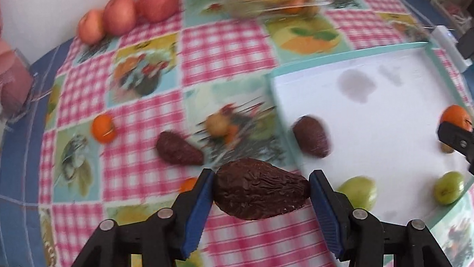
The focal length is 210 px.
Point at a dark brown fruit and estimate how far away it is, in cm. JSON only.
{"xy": [251, 189], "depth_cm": 10.0}
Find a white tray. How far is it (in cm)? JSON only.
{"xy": [381, 132], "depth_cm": 21.6}
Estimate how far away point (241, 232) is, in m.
0.177
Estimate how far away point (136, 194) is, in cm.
18.8
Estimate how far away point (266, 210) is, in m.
0.102
